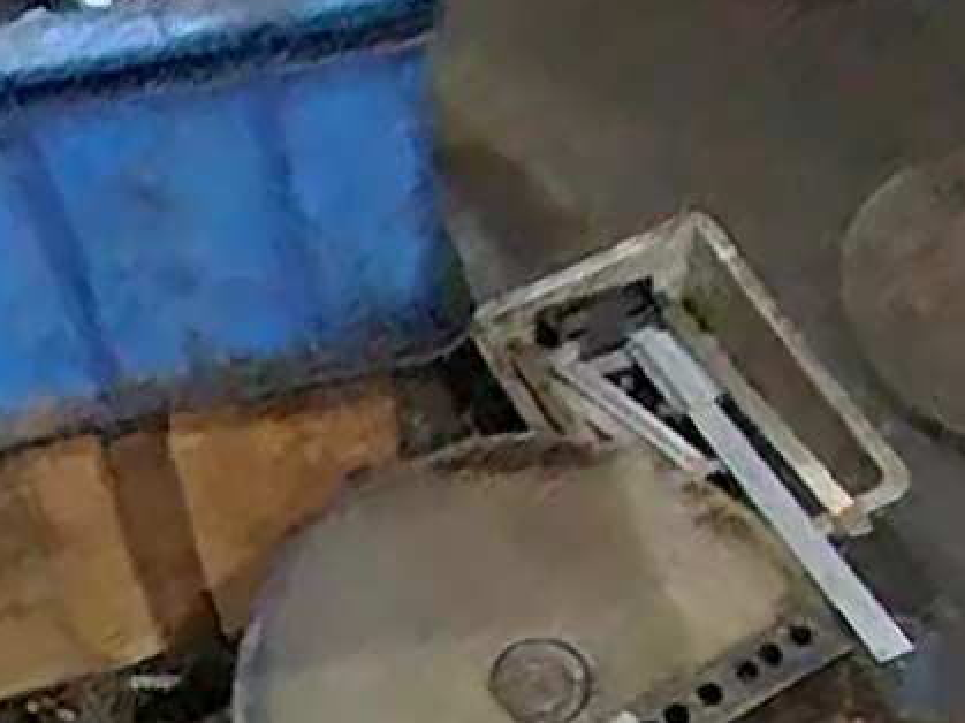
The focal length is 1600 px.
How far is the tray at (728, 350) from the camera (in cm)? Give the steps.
Edges: (620, 239), (852, 537)
True size ≈ 16.3 cm
Size in the image = sqrt((852 - 620)^2 + (537 - 239)^2) = 378 px
Depth = focal length * true size / size in the image = 1600 * 16.3 / 378 = 69.0 cm
